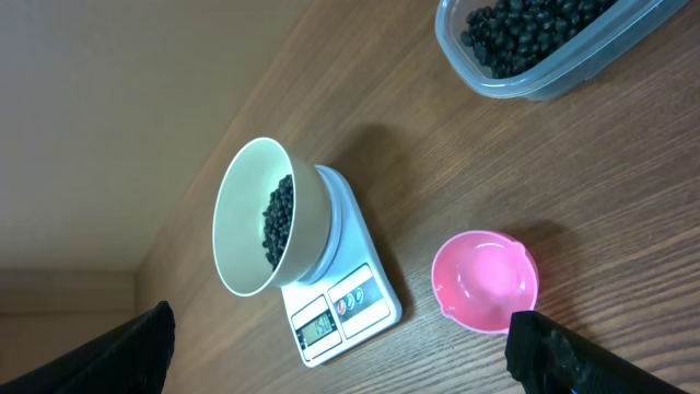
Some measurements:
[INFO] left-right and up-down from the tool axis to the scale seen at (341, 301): 6 mm left, 181 mm down.
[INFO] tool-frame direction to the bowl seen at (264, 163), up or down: Down.
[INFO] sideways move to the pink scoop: 106 mm right.
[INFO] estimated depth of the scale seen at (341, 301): 369 mm.
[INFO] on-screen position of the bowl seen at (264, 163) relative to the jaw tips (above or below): Above.
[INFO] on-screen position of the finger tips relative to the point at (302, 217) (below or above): Below.
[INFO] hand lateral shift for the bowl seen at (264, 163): 99 mm left.
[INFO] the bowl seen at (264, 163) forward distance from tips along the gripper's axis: 325 mm.
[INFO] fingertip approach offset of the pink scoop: 154 mm.
